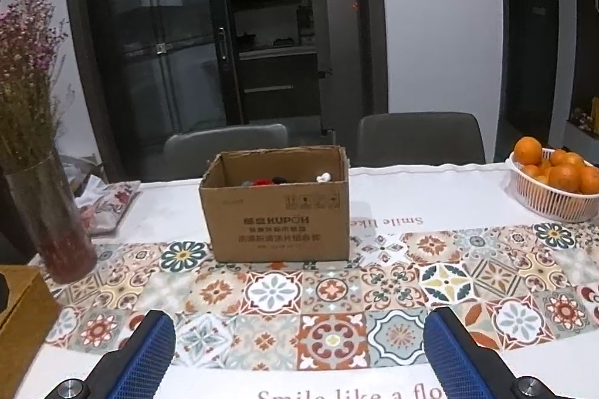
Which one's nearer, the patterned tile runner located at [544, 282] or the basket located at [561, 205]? The patterned tile runner.
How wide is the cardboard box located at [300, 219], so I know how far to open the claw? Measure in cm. 22.8 cm.
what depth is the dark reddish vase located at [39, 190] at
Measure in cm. 51.5 cm.
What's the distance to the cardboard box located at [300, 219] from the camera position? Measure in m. 0.559 m.
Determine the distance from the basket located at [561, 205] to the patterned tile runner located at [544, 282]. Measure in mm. 218 mm.
